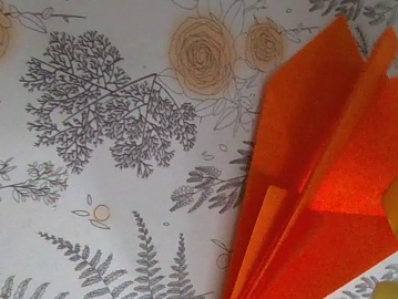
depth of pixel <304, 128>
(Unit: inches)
9.8 inches
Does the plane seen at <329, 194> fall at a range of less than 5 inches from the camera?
No
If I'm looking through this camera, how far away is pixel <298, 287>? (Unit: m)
0.238 metres
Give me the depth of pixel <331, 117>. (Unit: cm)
26.3 centimetres
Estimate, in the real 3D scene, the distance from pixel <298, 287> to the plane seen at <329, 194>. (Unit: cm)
5.4 centimetres
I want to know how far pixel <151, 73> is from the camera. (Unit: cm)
19.9 centimetres
